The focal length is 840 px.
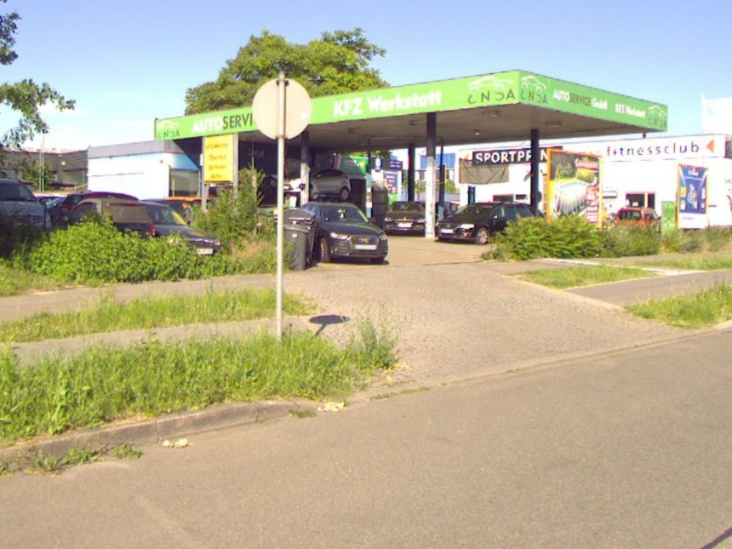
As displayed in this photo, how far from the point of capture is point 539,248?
28.4 metres

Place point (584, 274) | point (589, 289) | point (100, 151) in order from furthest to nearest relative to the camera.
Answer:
1. point (100, 151)
2. point (584, 274)
3. point (589, 289)

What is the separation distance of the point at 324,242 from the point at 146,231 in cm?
675

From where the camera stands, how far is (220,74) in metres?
57.1

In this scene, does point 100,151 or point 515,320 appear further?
point 100,151

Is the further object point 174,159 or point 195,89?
point 195,89

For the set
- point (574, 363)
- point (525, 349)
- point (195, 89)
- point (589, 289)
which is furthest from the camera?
point (195, 89)

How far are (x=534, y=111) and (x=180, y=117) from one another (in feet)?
54.1

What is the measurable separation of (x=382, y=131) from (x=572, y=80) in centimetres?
1114

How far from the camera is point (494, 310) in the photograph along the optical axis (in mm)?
14409

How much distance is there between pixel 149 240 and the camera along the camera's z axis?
650 inches

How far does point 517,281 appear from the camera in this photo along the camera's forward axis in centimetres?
1965

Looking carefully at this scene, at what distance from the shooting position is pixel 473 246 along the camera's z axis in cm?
2949

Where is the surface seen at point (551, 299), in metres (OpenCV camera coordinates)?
(3.29, 0.41, 16.49)

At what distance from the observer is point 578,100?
3217 cm

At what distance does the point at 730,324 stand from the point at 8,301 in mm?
11185

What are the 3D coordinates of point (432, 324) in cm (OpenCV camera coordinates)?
(89, 67, 1235)

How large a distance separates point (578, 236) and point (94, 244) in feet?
61.6

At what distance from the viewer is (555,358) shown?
10460 mm

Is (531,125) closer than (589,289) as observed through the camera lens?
No

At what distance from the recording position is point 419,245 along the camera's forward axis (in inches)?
1166

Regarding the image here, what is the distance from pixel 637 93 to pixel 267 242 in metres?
21.1

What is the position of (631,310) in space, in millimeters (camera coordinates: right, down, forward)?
(4370, 548, 15616)
